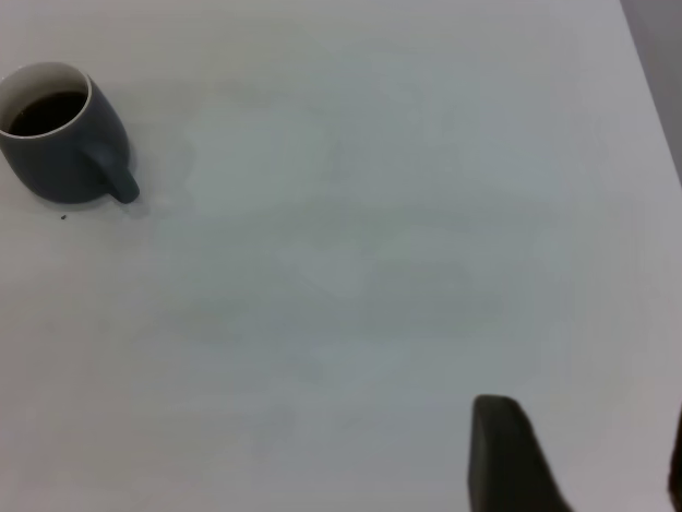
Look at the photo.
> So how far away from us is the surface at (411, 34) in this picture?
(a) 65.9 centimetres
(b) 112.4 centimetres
(a) 65.9 centimetres
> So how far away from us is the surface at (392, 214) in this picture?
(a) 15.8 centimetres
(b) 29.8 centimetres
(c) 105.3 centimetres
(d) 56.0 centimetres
(d) 56.0 centimetres
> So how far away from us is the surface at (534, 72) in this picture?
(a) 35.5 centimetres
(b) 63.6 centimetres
(b) 63.6 centimetres
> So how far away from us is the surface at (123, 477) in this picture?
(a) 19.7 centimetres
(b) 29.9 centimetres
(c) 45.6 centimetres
(c) 45.6 centimetres
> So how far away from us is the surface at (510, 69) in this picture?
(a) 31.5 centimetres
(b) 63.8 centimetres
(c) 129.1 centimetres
(b) 63.8 centimetres
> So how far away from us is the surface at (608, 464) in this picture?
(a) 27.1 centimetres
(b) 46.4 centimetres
(b) 46.4 centimetres
